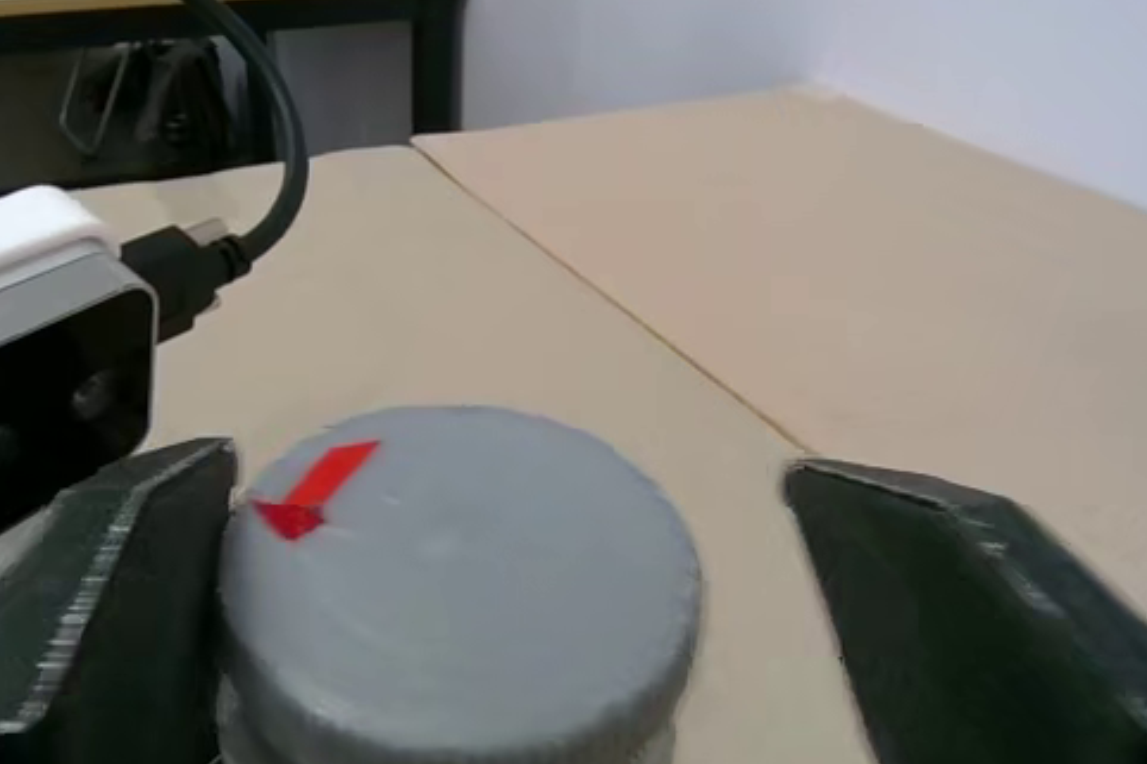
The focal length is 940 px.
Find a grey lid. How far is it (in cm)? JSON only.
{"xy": [474, 641], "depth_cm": 7.9}
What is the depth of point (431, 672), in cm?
7.7
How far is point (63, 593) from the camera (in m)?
0.065
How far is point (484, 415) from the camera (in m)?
0.102
